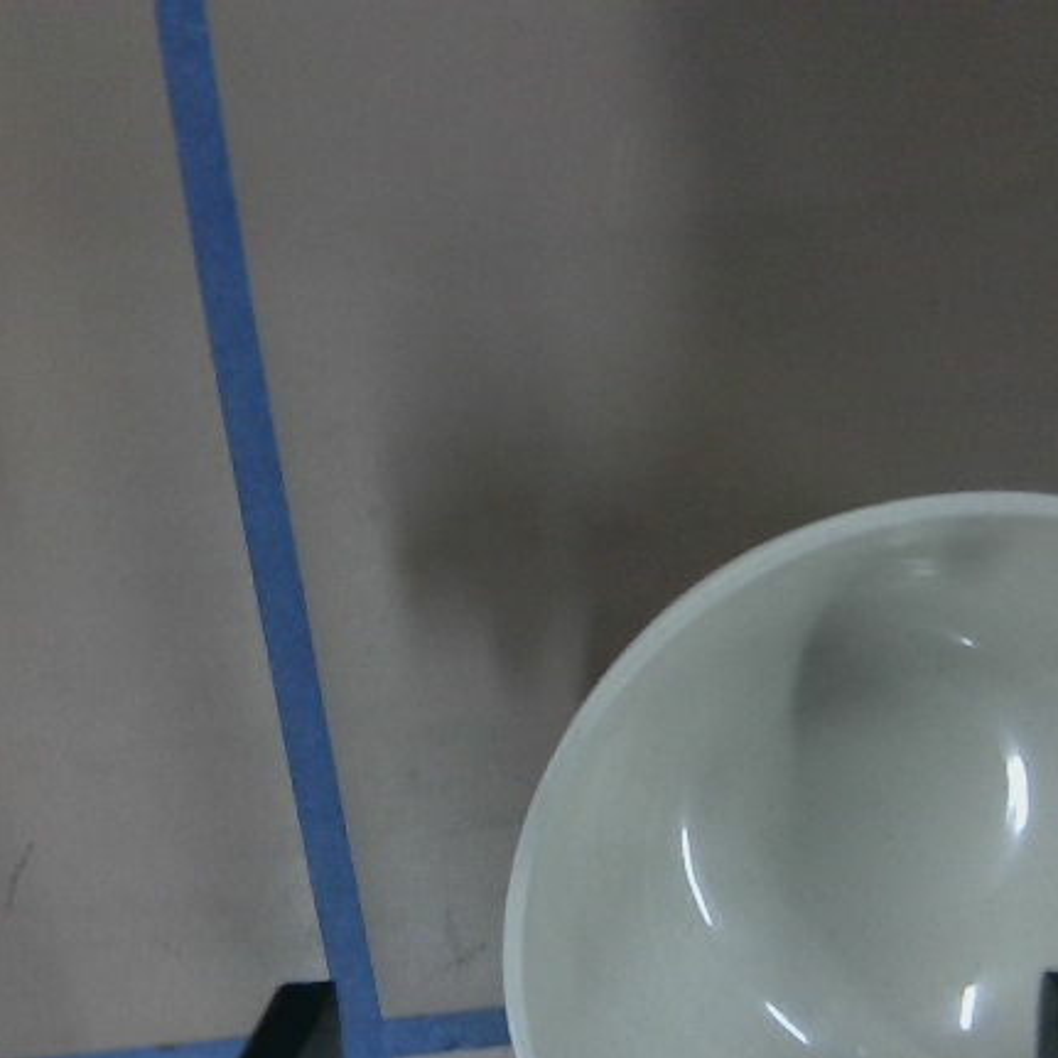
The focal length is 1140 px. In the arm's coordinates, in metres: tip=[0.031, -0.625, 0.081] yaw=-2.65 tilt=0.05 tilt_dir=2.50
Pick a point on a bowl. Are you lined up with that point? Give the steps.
Bowl: pixel (956, 747)
Where the gripper would land: (643, 790)
Offset right in the picture ≈ 0.068 m
Offset up in the picture ≈ 0.009 m
Picture right, in the arm's axes = (cos(yaw), sin(yaw)) = (cos(-2.65), sin(-2.65)) = (-0.882, -0.472)
Picture up, in the arm's axes = (-sin(yaw), cos(yaw)) = (0.472, -0.882)
Move = offset right · picture right + offset up · picture up = 0.068 · (-0.882, -0.472) + 0.009 · (0.472, -0.882) = (-0.056, -0.040) m
Target = tip + move = (0.031, -0.625) + (-0.056, -0.040) = (-0.025, -0.665) m
Length of the move = √((-0.056)² + (-0.040)²) = 0.069 m
Lined up (within 0.02 m)? 0.069 ≥ 0.02, so no
